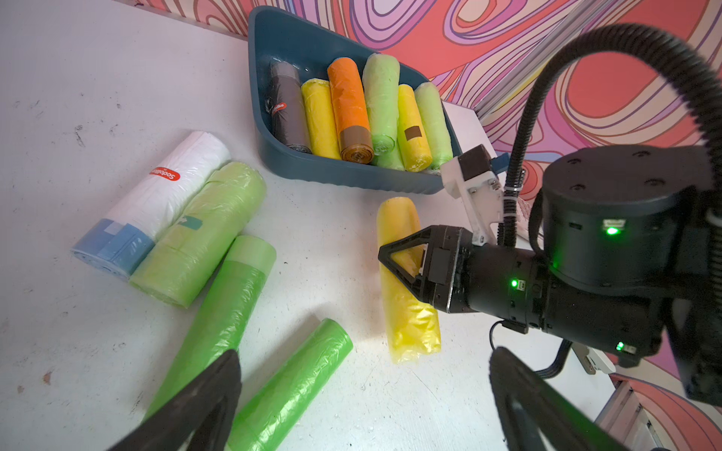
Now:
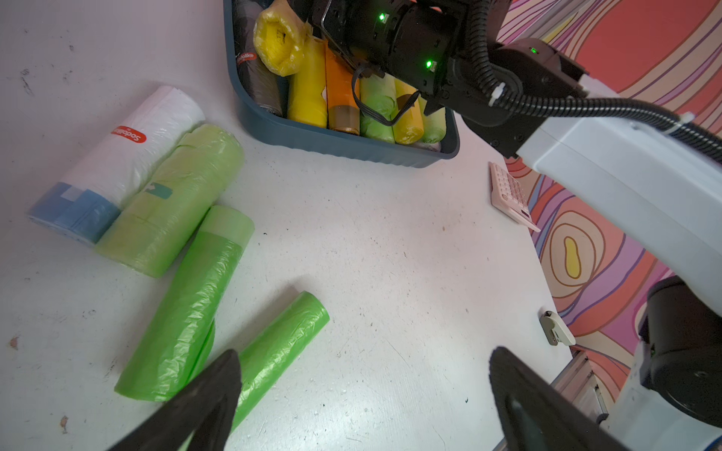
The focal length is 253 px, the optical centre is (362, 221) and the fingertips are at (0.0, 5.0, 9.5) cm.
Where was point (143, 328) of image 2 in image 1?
[169, 361]
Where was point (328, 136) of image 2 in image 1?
[342, 167]
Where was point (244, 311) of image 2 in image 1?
[267, 342]
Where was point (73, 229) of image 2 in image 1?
[113, 261]
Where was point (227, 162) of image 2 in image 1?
[252, 194]
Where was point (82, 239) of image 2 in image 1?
[119, 271]
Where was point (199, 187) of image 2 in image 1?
[226, 218]
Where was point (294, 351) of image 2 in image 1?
[319, 381]
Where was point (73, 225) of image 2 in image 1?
[113, 257]
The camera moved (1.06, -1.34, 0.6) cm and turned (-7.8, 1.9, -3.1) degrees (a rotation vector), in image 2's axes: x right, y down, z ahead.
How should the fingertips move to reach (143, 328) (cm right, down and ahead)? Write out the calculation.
In image 1: (169, 361)
Lens distortion: small
With the camera's turn undone = (169, 361) rotated by (7.8, -1.9, 3.1) degrees = (161, 312)
Parallax in x = 161 - 143 = 18 px
Pixels from centre = 161 - 362 = -201 px
Depth = (focal length * move right - pixels from centre * move ahead) / parallax = (253 * 1.06 - (-201) * 0.6) / 18 = (268.18 - (-120.6)) / 18 = 388.78 / 18 = 21.6 cm
Right of the camera ~ -18.8 cm
Down from the camera ~ 8.6 cm
From the fingertips = (right, down, depth) - fingertips = (-18.8, 8.6, 21.6) - (0.0, 5.0, 9.5) = (-18.8, 3.6, 12.1) cm
If I closed now, would that point be between the fingertips? no
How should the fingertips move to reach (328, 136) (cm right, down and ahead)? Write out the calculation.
In image 1: (342, 167)
Lens distortion: small
With the camera's turn undone = (342, 167) rotated by (7.8, -1.9, 3.1) degrees = (337, 128)
Parallax in x = 337 - 328 = 9 px, too small to triangulate
Estimated depth ~ 28.2 cm
Right of the camera ~ -3.8 cm
Down from the camera ~ -8.9 cm
From the fingertips = (right, down, depth) - fingertips = (-3.8, -8.9, 28.2) - (0.0, 5.0, 9.5) = (-3.8, -13.9, 18.7) cm
If I closed now, would that point be between the fingertips? no
